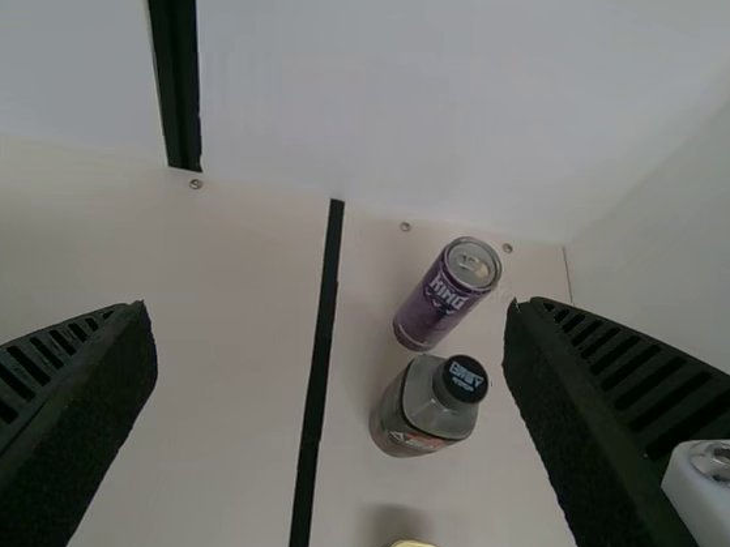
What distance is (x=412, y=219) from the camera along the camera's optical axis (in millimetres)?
654

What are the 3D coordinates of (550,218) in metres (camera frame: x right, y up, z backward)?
(0.233, 0.069, -0.646)

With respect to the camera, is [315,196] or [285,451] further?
[315,196]

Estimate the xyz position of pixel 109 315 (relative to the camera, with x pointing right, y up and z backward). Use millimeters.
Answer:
(-53, -9, -105)

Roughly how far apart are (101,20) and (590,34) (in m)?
0.422

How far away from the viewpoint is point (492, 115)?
1.686ft

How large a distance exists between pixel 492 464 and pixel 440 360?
184 millimetres

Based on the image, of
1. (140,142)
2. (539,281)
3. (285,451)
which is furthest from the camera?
(539,281)

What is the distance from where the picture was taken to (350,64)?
47.2 centimetres

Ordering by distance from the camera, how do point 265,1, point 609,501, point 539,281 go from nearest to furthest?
point 609,501 → point 265,1 → point 539,281

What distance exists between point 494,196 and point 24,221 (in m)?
0.517

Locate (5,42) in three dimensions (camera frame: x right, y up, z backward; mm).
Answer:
(-330, 213, -471)

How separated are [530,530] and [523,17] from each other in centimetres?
47.6

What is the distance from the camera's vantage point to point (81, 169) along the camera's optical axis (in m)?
0.573

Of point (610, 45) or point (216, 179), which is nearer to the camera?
point (610, 45)

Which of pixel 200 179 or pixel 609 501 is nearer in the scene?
pixel 609 501

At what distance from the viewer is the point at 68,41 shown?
0.467 m

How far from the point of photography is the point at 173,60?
47.9cm

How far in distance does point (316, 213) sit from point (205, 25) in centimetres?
24.1

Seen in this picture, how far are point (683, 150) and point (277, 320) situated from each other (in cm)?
45.4

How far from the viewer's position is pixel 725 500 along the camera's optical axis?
0.056 m

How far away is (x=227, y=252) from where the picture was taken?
1.863 ft

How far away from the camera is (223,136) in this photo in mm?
561
